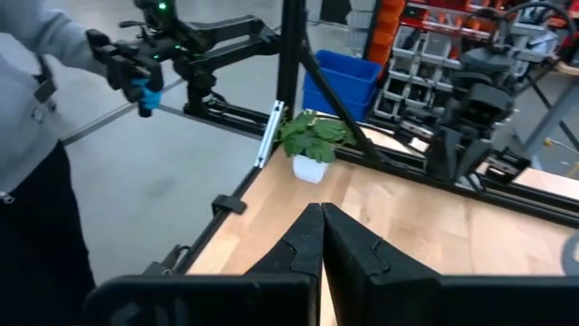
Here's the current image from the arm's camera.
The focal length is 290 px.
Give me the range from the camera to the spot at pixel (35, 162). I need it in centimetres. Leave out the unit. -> 58.3
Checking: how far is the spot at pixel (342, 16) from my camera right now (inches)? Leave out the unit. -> 172.7
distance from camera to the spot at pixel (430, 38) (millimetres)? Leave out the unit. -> 1963
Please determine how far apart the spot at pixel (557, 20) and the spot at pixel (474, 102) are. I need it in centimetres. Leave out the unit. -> 197.0
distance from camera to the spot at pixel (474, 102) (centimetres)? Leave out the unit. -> 40.9
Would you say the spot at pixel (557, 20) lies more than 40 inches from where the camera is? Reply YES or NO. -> YES.
